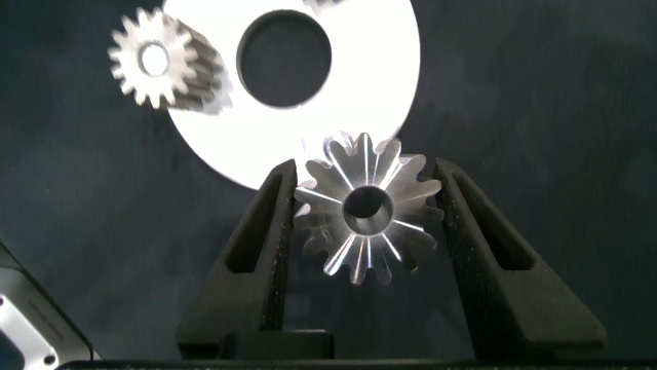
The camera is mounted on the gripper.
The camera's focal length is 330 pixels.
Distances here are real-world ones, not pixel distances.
<question>how far between the spot at pixel (184, 151) and the spot at pixel (493, 291)</question>
<answer>It comes to 6.8 inches.</answer>
<question>How far back from the lens is the spot at pixel (95, 86)?</question>
<answer>Depth: 7.5 inches.</answer>
<question>Estimate how far from the lens the spot at pixel (478, 115) is.</question>
<answer>I'd say 6.8 inches.</answer>
